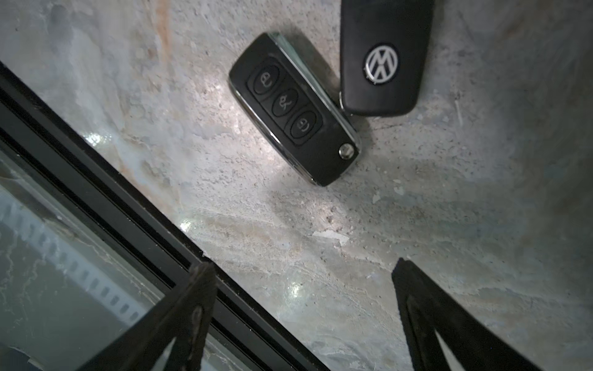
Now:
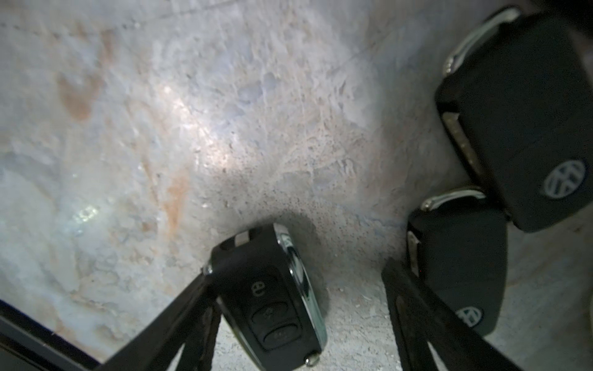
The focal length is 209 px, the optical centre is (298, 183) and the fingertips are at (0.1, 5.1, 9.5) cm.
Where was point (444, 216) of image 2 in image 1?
out of view
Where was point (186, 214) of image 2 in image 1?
[172, 36]
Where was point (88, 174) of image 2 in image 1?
[111, 15]
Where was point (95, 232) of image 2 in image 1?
[124, 67]
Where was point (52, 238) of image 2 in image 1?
[104, 81]
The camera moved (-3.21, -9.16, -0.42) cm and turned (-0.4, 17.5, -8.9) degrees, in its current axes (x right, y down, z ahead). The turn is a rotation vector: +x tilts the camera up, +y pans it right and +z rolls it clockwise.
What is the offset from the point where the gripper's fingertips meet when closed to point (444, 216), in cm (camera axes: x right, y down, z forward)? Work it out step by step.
Same point in image 1: out of view, so can't triangulate
Estimated depth: about 7.7 cm
Right of the camera = (x - centre x) * depth / focal length = (444 - 298) * 7.7 / 209 = 5.4 cm
Down from the camera = (y - centre y) * depth / focal length = (216 - 183) * 7.7 / 209 = 1.2 cm
From the fingertips = (right, down, depth) - fingertips = (5.4, 1.2, 7.7) - (0.1, 5.1, 9.5) = (5.3, -3.9, -1.8) cm
If I closed now, would that point be between the fingertips? no
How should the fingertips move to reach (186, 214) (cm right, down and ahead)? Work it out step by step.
Same point in image 1: (172, 36)
Lens distortion: small
Corrected for the turn = (172, 36) rotated by (0.4, -17.5, 8.9) degrees = (96, -34)
Parallax in y = -34 - 214 = -248 px
Pixels from centre = -34 - 183 = -217 px
Depth = (focal length * move down - pixels from centre * move ahead) / parallax = (209 * (-9.16) - (-217) * (-0.42)) / (-248) = (-1914.44 - 91.14) / (-248) = -2005.58 / (-248) = 8.1 cm
Right of the camera = (x - centre x) * depth / focal length = (186 - 298) * 8.1 / 209 = -4.3 cm
Down from the camera = (y - centre y) * depth / focal length = (214 - 183) * 8.1 / 209 = 1.2 cm
From the fingertips = (right, down, depth) - fingertips = (-4.3, 1.2, 8.1) - (0.1, 5.1, 9.5) = (-4.4, -3.9, -1.4) cm
If I closed now, would that point be between the fingertips? no
